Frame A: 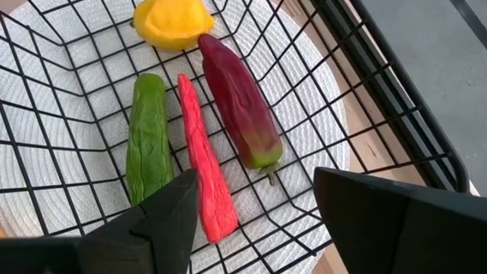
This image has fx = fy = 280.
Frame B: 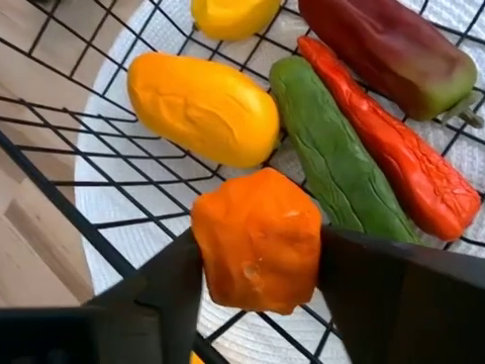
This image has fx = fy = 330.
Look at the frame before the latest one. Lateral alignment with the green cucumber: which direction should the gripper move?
left

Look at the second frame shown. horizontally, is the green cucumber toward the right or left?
right

